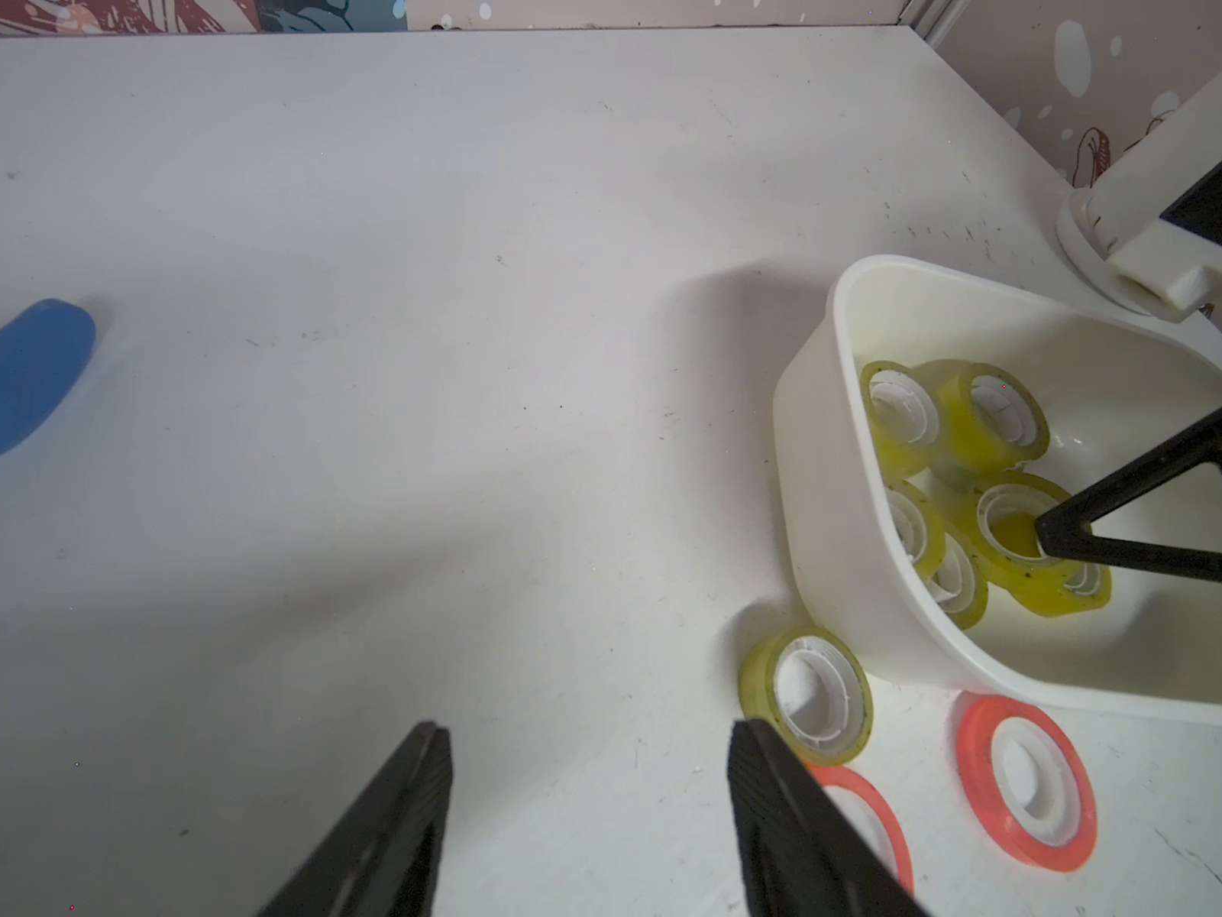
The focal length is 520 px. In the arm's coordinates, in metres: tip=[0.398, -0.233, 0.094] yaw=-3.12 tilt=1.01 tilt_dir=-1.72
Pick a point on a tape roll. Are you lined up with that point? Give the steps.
Tape roll: pixel (803, 682)
Going straight down, the gripper lands at: (525, 750)
Offset right in the picture ≈ 0.104 m
Offset up in the picture ≈ 0.022 m
Picture right, in the arm's axes = (cos(yaw), sin(yaw)) = (cos(-3.12), sin(-3.12)) = (-1.000, -0.022)
Picture up, in the arm's axes = (-sin(yaw), cos(yaw)) = (0.022, -1.000)
Move = offset right × picture right + offset up × picture up = 0.104 × (-1.000, -0.022) + 0.022 × (0.022, -1.000) = (-0.104, -0.024) m
Target = tip + move = (0.398, -0.233) + (-0.104, -0.024) = (0.294, -0.257) m
Distance to move = √((-0.104)² + (-0.024)²) = 0.107 m
Lined up (within 0.02 m)? 0.107 ≥ 0.02, so no
